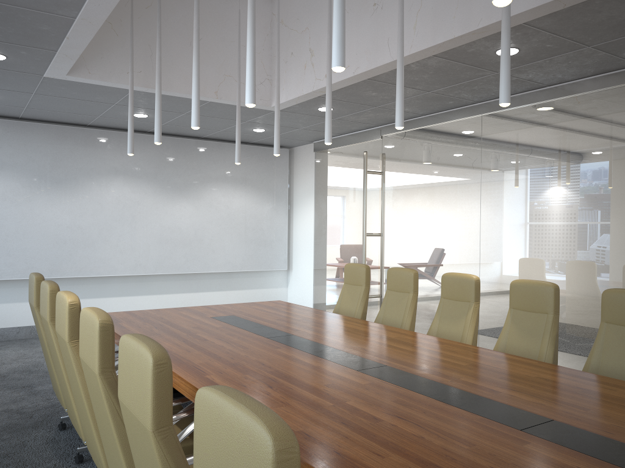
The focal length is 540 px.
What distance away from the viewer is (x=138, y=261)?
31.0 feet

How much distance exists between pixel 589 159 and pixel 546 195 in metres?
0.63

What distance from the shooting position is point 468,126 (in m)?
7.32

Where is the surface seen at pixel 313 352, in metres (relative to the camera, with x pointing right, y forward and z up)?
(0.01, 4.01, -0.88)

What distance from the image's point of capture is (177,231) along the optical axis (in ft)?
32.2

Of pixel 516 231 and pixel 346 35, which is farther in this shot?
pixel 516 231

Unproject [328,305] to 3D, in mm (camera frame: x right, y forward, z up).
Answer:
(300, 10049, -1331)

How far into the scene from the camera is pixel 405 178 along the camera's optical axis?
834 centimetres

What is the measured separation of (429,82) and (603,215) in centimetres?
237

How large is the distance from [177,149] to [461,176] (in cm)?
514

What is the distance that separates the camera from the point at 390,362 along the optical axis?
12.3ft

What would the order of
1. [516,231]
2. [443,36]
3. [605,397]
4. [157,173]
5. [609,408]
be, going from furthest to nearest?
1. [157,173]
2. [516,231]
3. [443,36]
4. [605,397]
5. [609,408]

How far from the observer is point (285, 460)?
1.10 meters

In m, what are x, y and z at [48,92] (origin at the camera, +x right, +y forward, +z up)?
(-3.33, 6.83, 1.79)

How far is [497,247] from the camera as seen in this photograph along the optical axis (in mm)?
6910

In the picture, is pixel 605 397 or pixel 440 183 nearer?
pixel 605 397

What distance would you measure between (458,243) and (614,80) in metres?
2.76

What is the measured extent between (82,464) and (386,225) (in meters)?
5.78

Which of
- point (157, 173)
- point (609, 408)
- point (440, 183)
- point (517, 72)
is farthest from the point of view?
point (157, 173)

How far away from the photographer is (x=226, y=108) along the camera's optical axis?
25.1ft

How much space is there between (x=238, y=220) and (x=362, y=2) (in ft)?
18.2

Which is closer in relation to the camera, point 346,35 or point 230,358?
point 230,358

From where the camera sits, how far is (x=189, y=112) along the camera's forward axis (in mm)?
7917
